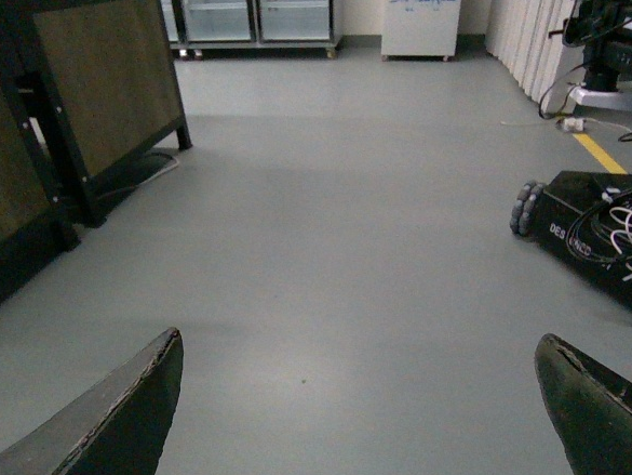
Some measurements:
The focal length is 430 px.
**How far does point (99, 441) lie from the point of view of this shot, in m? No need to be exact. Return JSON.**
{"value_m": 0.07}

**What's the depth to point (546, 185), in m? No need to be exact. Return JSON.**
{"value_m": 0.99}

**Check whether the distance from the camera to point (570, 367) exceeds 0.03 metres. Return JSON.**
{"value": true}

